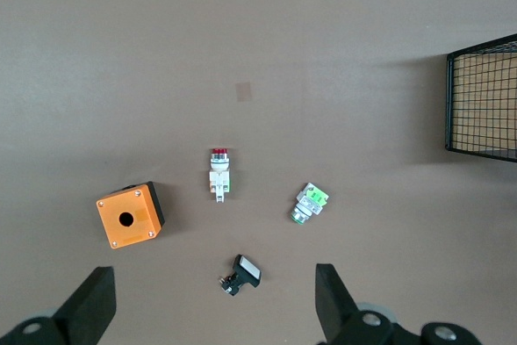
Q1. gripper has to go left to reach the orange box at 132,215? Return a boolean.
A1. true

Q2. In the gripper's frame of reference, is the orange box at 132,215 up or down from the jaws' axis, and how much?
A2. 2.8 in down

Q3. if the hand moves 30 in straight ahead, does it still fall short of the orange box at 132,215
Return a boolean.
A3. false

